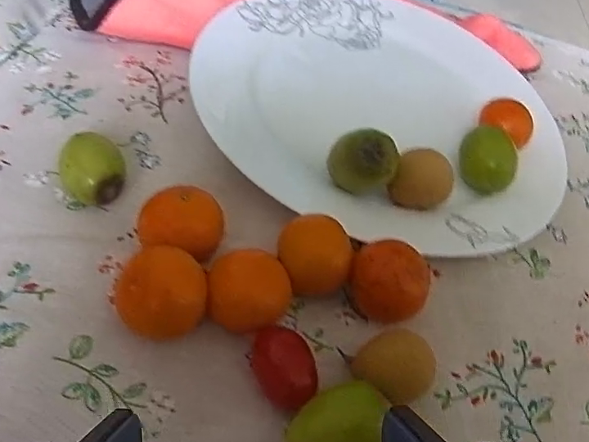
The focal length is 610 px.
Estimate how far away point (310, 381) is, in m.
0.202
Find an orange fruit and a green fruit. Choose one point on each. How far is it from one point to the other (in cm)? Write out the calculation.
Orange fruit: pixel (162, 289), depth ≈ 20.3 cm
Green fruit: pixel (334, 433), depth ≈ 18.3 cm
Difference in the image plane ≈ 7.1 cm
Depth difference = 20.3 - 18.3 = 2.0 cm
Total distance = sqrt(difference in the image plane^2 + depth difference^2) = sqrt(7.1^2 + 2.0^2) = 7.4 cm
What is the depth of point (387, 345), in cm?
20.7
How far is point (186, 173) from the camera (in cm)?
27.0
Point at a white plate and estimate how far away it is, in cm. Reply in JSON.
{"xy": [294, 68], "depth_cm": 31.7}
